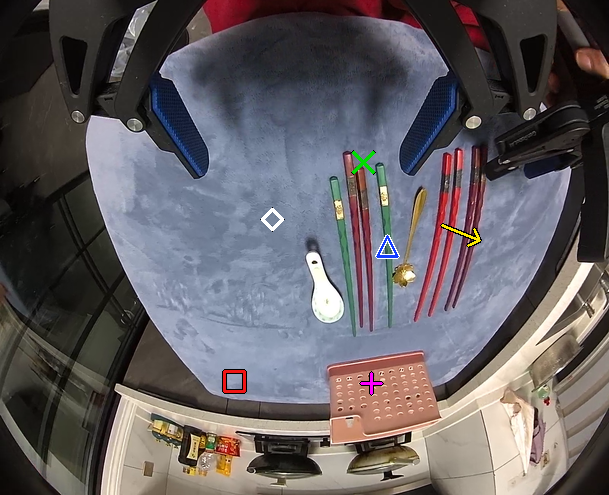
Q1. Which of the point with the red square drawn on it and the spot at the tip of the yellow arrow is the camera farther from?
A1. The point with the red square drawn on it

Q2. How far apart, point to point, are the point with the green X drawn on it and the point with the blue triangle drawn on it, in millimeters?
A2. 94 mm

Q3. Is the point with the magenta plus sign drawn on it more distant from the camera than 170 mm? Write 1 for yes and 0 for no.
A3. 1

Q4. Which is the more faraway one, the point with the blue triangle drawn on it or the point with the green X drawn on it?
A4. The point with the blue triangle drawn on it

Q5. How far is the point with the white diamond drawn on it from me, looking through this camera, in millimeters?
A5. 224 mm

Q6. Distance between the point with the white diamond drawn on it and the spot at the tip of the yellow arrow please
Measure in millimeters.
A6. 253 mm

